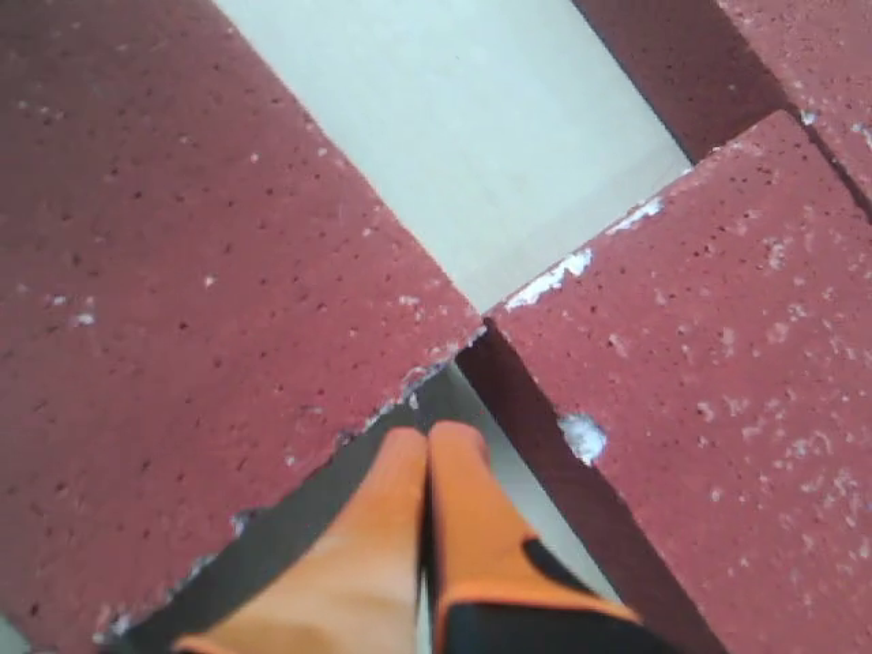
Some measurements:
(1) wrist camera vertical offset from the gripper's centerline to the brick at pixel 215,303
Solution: 1.6 centimetres up
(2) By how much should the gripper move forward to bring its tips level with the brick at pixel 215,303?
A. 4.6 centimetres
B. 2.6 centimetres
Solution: A
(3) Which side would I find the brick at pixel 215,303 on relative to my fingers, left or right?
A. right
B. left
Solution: B
